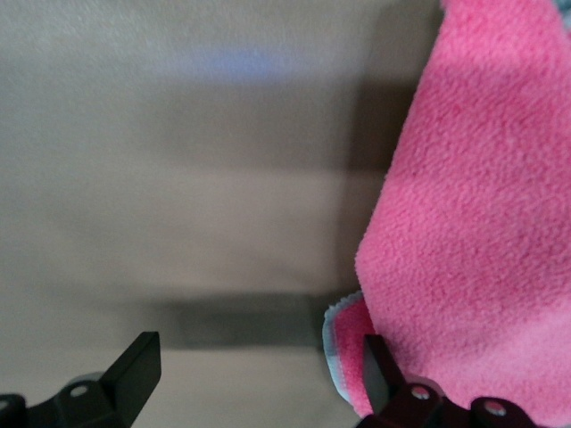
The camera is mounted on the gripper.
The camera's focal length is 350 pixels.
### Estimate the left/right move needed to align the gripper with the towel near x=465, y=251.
Right by 2.7 inches.

